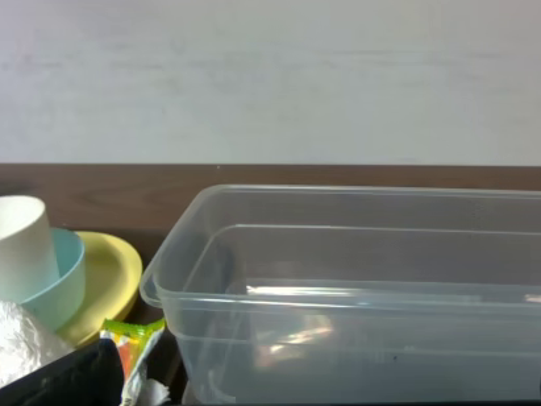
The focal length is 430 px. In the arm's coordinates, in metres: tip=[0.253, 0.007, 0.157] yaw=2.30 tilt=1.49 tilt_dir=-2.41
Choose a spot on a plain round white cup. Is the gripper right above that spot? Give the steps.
Plain round white cup: pixel (4, 274)
Spot straight below the gripper: below the image
Error right in the image ≈ -0.226 m
Error up in the image ≈ 0.170 m
Image right, in the arm's axes = (cos(yaw), sin(yaw)) = (cos(2.30), sin(2.30)) = (-0.666, 0.746)
Image up, in the arm's axes = (-sin(yaw), cos(yaw)) = (-0.746, -0.666)
Move = error right * image right + error up * image up = -0.226 * (-0.666, 0.746) + 0.170 * (-0.746, -0.666) = (0.024, -0.282) m
Target = tip + move = (0.253, 0.007) + (0.024, -0.282) = (0.277, -0.275) m
Distance to move = sqrt(0.024^2 + (-0.282)^2) = 0.283 m
Lined up (within 0.02 m)? 0.283 >= 0.02, so no
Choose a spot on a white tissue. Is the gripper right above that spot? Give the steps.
White tissue: pixel (24, 344)
Spot straight below the gripper: below the image
Error right in the image ≈ -0.182 m
Error up in the image ≈ 0.116 m
Image right, in the arm's axes = (cos(yaw), sin(yaw)) = (cos(2.30), sin(2.30)) = (-0.666, 0.746)
Image up, in the arm's axes = (-sin(yaw), cos(yaw)) = (-0.746, -0.666)
Move = error right * image right + error up * image up = -0.182 * (-0.666, 0.746) + 0.116 * (-0.746, -0.666) = (0.035, -0.213) m
Target = tip + move = (0.253, 0.007) + (0.035, -0.213) = (0.288, -0.206) m
Distance to move = sqrt(0.035^2 + (-0.213)^2) = 0.216 m
Lined up (within 0.02 m)? 0.216 >= 0.02, so no
